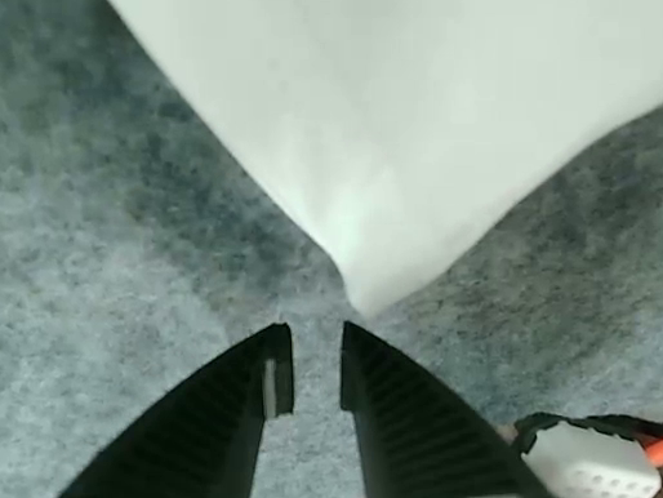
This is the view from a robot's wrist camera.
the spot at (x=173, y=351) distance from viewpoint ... 13 cm
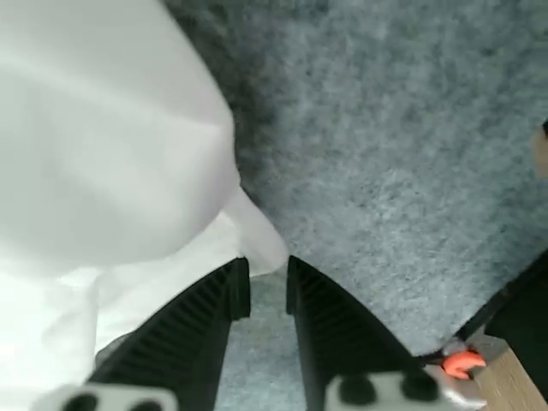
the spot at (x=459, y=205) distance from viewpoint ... 13 cm
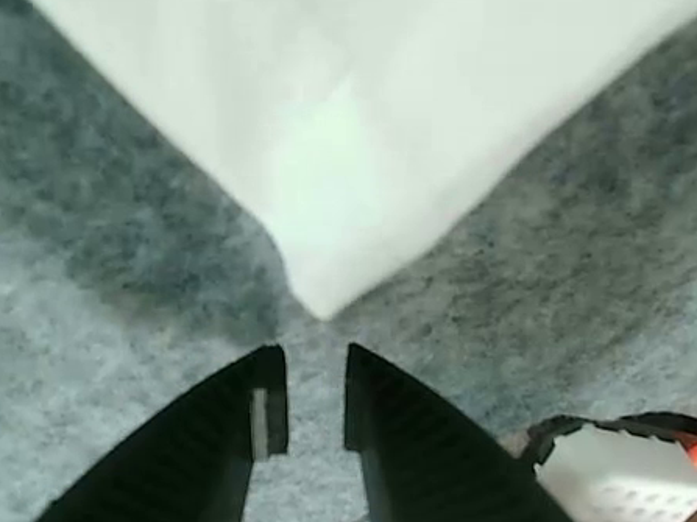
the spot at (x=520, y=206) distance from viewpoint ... 12 cm
